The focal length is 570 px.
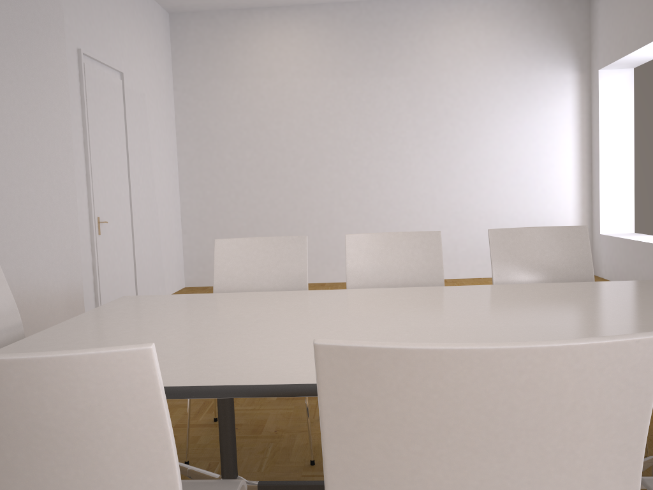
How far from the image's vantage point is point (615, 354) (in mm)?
743

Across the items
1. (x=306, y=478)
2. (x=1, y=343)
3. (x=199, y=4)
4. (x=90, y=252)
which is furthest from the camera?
(x=199, y=4)

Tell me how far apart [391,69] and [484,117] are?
130 cm

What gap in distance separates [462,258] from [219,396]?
245 inches

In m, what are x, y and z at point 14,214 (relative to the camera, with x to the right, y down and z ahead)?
(-1.98, -0.12, 3.60)

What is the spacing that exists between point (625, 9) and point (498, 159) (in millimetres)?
2051

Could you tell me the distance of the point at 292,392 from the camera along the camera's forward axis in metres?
1.22

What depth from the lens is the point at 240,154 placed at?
7.23 m

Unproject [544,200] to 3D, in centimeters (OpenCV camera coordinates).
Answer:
(270, -41, 701)

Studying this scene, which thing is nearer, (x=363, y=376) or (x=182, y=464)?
(x=363, y=376)

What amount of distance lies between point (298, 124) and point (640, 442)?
6.61m

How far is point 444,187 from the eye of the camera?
7.09 m

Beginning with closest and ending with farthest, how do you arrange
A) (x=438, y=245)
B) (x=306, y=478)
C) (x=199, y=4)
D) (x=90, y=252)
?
(x=306, y=478)
(x=438, y=245)
(x=90, y=252)
(x=199, y=4)

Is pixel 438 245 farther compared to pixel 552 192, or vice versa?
pixel 552 192

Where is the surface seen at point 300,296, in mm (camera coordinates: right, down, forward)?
(-106, 257, 2274)

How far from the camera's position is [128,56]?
19.2 feet

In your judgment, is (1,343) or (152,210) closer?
(1,343)

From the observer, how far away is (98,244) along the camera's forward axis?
197 inches

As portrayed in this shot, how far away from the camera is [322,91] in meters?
7.10

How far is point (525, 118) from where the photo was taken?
22.8 ft

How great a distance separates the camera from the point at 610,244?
6.50 meters

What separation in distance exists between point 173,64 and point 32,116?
364 cm

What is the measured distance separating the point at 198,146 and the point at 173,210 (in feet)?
2.91
